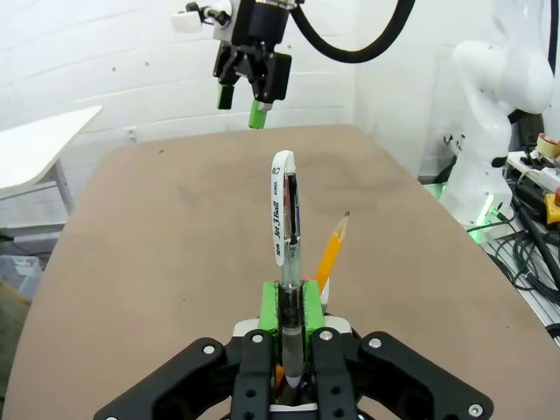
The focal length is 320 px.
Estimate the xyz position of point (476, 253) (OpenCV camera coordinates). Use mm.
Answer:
(265, 52, 369)

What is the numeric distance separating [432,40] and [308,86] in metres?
0.782

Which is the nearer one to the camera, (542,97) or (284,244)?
(284,244)

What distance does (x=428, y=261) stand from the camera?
0.360 m

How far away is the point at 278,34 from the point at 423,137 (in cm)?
169.3

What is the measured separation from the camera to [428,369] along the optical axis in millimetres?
80

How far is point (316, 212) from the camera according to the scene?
0.440m

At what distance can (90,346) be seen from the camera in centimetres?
25.6

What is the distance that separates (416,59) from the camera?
58.31 inches

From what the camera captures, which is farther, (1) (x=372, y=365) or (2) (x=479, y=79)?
(2) (x=479, y=79)

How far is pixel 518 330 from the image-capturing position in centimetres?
26.5

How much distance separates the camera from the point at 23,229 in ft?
5.089

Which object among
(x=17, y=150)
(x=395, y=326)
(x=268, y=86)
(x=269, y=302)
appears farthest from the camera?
(x=17, y=150)

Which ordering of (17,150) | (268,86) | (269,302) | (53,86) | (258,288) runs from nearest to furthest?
(269,302) → (258,288) → (268,86) → (17,150) → (53,86)

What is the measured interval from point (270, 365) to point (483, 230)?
26.63 inches

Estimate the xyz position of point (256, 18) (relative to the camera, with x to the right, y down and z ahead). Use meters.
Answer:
(-0.028, -0.238, 0.335)

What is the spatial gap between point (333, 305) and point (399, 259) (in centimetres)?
11.1

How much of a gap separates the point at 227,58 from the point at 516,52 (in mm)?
515

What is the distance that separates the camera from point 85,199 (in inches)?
18.27

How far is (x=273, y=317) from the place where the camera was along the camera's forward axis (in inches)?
4.65

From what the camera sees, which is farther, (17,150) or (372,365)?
(17,150)

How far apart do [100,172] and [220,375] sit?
0.558 meters

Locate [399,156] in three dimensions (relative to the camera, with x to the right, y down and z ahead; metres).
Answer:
(0.727, -0.355, 1.814)
